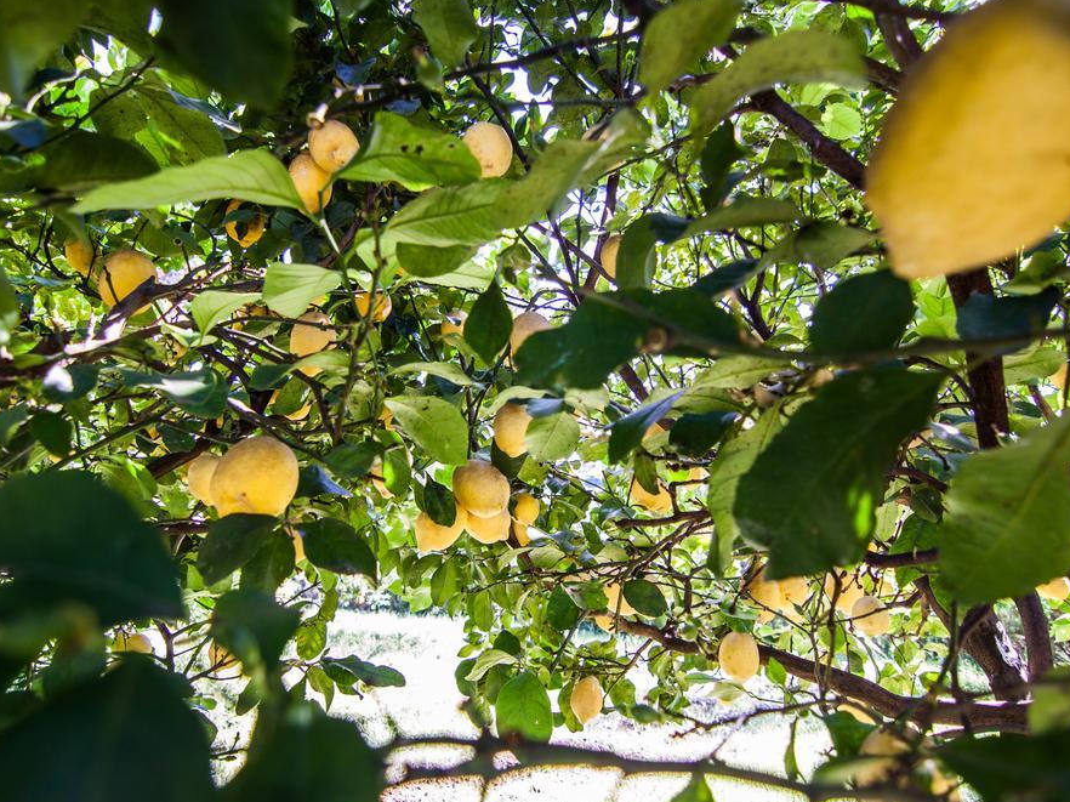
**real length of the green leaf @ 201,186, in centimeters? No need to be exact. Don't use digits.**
eleven centimetres

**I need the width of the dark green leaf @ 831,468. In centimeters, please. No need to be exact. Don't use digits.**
five centimetres

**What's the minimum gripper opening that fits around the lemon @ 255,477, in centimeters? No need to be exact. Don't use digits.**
seven centimetres

